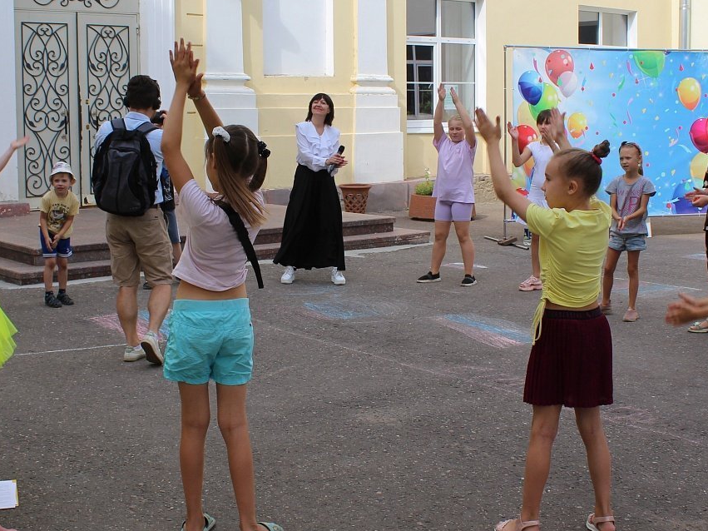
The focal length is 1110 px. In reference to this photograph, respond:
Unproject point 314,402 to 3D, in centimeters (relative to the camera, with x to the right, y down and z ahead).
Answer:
(-23, 78, 633)

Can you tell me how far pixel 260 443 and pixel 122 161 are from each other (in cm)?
236

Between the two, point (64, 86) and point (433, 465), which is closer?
point (433, 465)

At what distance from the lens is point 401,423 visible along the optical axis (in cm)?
594

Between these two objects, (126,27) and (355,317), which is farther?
(126,27)

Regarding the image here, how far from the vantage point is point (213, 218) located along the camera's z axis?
4118 millimetres

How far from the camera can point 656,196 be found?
558 inches

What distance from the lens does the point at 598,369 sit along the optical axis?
433 centimetres

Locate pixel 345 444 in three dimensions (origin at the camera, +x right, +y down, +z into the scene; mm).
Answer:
(-42, 894, 5574)

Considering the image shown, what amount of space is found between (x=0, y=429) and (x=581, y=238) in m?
3.21

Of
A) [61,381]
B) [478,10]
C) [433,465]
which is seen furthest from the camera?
[478,10]

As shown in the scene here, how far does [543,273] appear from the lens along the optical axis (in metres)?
4.42

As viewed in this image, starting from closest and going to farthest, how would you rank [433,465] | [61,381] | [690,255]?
[433,465]
[61,381]
[690,255]

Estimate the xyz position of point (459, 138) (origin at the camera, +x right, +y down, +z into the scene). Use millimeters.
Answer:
(971, -1167, 10166)

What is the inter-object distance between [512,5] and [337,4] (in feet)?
11.8

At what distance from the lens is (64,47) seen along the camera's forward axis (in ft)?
44.3

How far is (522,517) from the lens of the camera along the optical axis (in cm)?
441

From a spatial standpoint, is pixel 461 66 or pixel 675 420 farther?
pixel 461 66

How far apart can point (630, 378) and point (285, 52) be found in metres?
9.35

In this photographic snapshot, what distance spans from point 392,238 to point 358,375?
19.6ft

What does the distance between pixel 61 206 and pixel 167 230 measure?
1.66 m

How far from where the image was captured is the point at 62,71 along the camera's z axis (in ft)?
44.3

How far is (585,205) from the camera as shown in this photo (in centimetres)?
442
